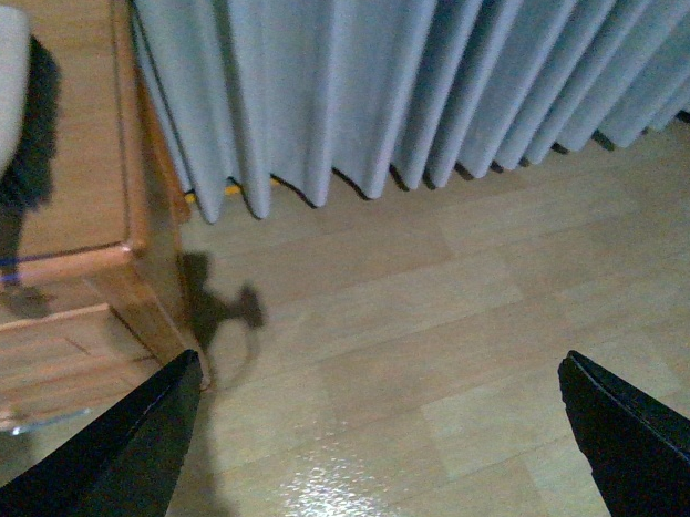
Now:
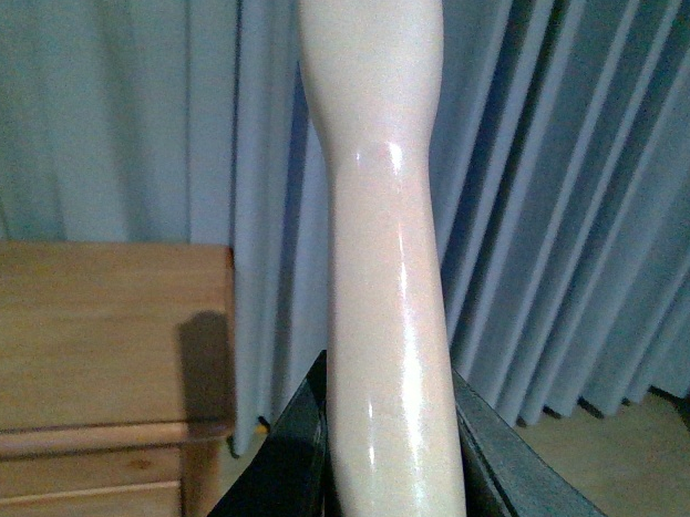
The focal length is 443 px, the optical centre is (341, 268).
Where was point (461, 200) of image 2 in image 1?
out of view
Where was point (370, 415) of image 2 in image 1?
moved
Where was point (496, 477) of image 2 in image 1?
on the gripper
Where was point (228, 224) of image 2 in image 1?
out of view
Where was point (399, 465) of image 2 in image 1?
moved
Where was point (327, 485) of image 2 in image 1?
on the gripper
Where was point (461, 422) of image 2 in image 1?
on the gripper
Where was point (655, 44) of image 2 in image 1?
out of view
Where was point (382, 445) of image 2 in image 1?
moved
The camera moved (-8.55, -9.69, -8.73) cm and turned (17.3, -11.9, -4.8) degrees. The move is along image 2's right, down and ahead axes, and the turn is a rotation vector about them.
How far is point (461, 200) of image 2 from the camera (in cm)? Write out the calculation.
Match in image 1: out of view, so can't triangulate
Estimated depth ≈ 80.7 cm
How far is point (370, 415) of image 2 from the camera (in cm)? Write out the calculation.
Match in image 1: it moved, so can't triangulate
Estimated depth ≈ 7.2 cm
